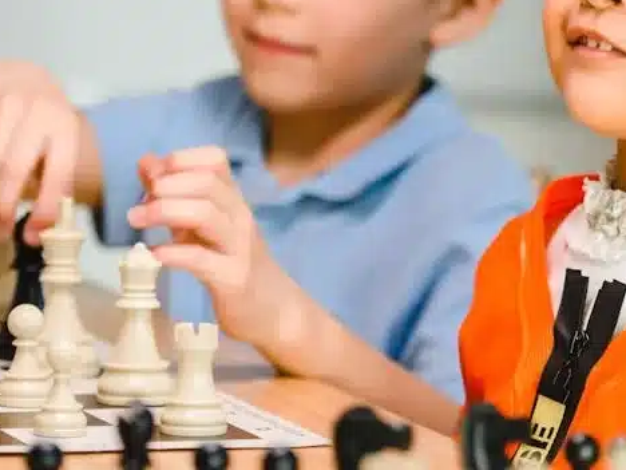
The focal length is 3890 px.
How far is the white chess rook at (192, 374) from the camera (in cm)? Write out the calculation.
Opposite edges: (192, 323), (191, 438)
Physical span ≈ 5.0 cm
Span in the image = √((192 - 191)² + (438 - 323)²) = 115 px
Depth = focal length · physical span / span in the image = 3890 · 5.0 / 115 = 169.1 cm
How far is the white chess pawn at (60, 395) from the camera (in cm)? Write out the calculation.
Opposite edges: (60, 341), (60, 438)
Physical span ≈ 4.2 cm
Span in the image = 438 - 341 = 97 px
Depth = focal length · physical span / span in the image = 3890 · 4.2 / 97 = 168.4 cm
